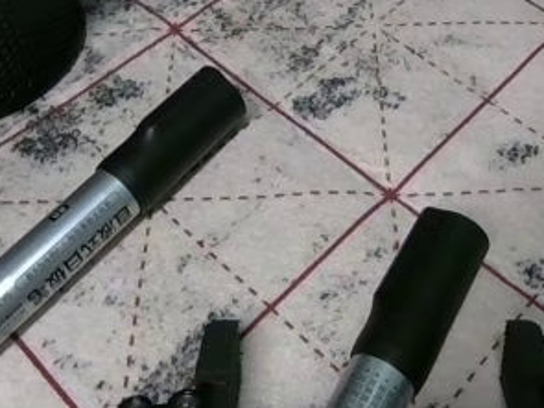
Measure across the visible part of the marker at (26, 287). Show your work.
Physical size ≈ 1.6 cm
Edge pixels: (0, 258), (43, 306)
Size in pixels = √((43 - 0)² + (306 - 258)²) = 64 px
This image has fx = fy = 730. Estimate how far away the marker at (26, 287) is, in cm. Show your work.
Depth = focal length · physical size / size in pixels = 730 · 1.6 / 64 = 18.2 cm
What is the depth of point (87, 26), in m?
0.257
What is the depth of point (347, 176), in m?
0.219
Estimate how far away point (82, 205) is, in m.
0.193
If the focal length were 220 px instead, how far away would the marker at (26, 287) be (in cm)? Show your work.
Depth = focal length · physical size / size in pixels = 220 · 1.6 / 64 = 5.5 cm
